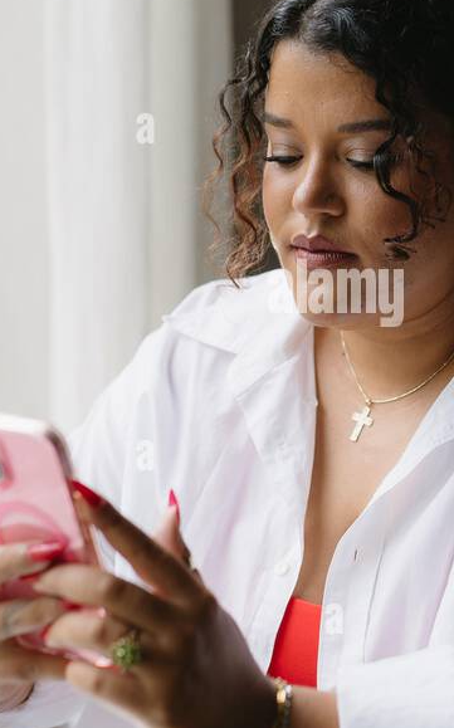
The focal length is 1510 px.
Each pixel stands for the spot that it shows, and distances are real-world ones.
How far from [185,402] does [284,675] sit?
322 millimetres

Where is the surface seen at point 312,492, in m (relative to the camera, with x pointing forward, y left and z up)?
(1.51, -0.09, -0.13)

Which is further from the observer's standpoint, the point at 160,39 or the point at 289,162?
the point at 160,39

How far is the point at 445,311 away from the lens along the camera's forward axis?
1.51 metres

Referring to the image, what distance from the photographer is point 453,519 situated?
4.44 feet

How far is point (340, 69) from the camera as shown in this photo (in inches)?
55.1

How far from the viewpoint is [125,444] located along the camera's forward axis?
1.60m

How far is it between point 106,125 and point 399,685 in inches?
41.8

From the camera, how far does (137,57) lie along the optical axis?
1938 mm

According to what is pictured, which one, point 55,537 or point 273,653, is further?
point 273,653

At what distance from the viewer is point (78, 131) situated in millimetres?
1941

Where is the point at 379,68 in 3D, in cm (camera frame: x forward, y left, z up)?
(138, -14, 27)

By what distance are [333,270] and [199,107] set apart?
0.70 metres

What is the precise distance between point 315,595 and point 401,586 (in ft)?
0.35

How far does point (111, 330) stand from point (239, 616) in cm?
60

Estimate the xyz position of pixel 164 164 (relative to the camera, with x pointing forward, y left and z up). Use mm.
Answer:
(1995, 82, 263)

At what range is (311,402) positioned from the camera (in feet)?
5.11

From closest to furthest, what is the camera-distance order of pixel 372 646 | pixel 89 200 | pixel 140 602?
pixel 140 602 < pixel 372 646 < pixel 89 200

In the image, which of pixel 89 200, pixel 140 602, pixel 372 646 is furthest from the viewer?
pixel 89 200

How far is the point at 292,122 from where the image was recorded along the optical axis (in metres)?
1.43

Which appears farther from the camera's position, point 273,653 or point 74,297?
point 74,297

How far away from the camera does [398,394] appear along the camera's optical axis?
155cm

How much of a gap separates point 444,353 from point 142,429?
32cm
